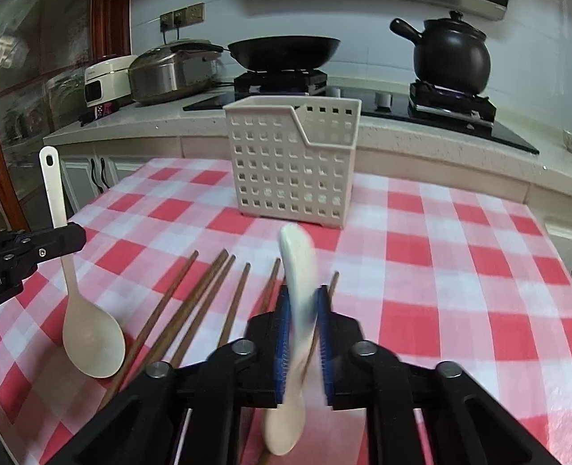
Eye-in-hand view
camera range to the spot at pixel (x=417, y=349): 193 mm
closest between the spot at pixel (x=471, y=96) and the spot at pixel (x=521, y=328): the spot at pixel (x=521, y=328)
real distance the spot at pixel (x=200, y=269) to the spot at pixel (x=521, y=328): 344 mm
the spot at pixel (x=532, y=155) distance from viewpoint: 349 mm
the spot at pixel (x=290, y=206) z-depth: 335 mm
